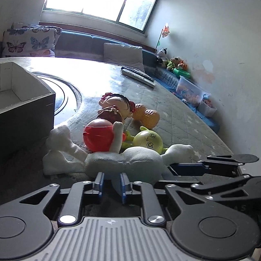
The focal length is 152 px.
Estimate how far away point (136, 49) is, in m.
1.82
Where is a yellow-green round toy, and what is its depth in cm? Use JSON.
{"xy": [148, 139], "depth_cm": 22.4}
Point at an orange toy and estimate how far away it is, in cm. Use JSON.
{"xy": [146, 116], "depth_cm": 30.3}
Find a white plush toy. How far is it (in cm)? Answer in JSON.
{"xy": [127, 161], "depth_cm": 17.0}
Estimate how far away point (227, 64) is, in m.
1.37
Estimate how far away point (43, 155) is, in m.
0.19
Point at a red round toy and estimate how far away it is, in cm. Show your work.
Pixel: (99, 136)
Opposite edges: (82, 136), (113, 134)
Size in the image = √((113 − 82)² + (136 − 134)²) = 31 px
Physical size ≈ 4.3 cm
Depth = focal length × physical size ÷ size in the image = 152 × 4.3 ÷ 31 = 21.1 cm
